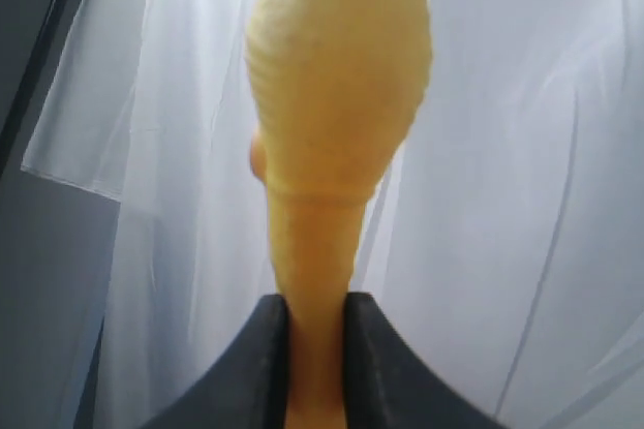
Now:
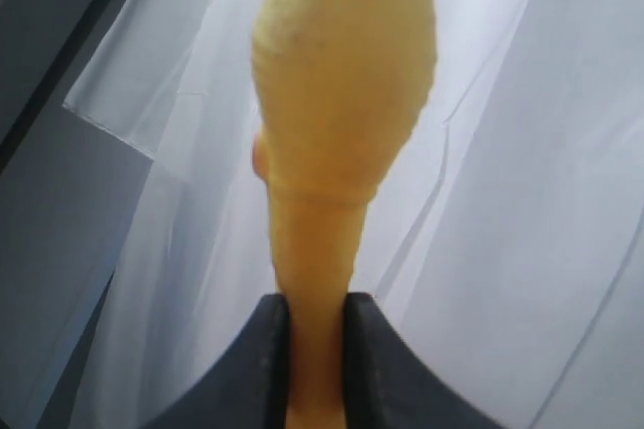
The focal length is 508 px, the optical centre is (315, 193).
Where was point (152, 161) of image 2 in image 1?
[119, 203]
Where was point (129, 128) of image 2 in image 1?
[91, 176]
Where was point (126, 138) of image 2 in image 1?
[89, 186]
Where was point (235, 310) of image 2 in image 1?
[227, 326]
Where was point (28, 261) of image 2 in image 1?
[18, 322]
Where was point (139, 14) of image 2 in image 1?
[77, 64]
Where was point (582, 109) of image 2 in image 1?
[500, 78]
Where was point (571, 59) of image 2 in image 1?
[481, 35]
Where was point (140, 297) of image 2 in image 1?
[134, 333]
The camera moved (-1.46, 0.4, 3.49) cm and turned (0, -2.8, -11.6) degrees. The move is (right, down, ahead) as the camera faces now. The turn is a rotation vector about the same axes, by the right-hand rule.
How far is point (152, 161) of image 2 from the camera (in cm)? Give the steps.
Match in image 1: (119, 203)
Lens distortion: small
With the camera's turn undone = (119, 203) rotated by (0, 2.8, 11.6) degrees = (149, 166)
Shift in y = 166 − 161 = 5 px, too small to triangulate
Estimated depth ≈ 73.8 cm
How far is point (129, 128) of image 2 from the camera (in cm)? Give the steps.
Match in image 1: (91, 176)
Lens distortion: small
With the camera's turn undone = (91, 176) rotated by (0, 2.8, 11.6) degrees = (128, 135)
Shift in y = 135 − 128 = 7 px, too small to triangulate
Estimated depth ≈ 73.0 cm
